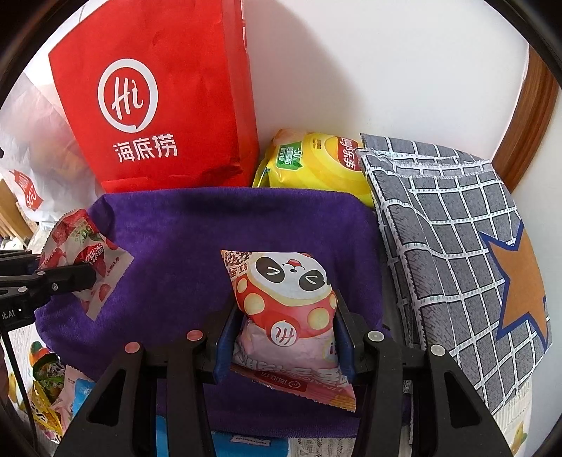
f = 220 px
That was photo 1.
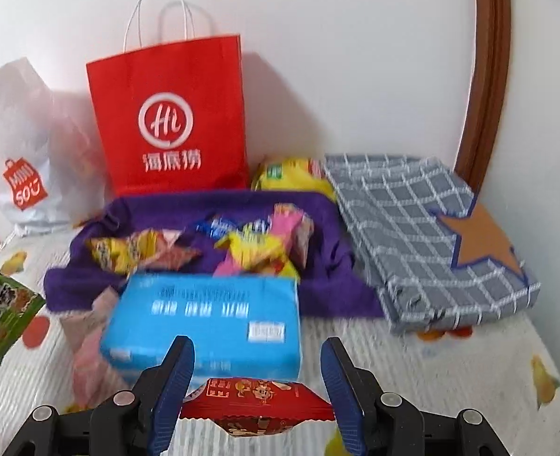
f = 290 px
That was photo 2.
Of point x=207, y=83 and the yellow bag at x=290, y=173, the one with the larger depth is the yellow bag at x=290, y=173.
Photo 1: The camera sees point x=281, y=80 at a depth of 22.1 cm.
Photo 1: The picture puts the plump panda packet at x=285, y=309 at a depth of 8.3 cm.
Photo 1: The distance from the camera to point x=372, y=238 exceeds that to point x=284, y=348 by 9.8 cm.
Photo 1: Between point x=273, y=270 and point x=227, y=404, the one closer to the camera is point x=273, y=270.
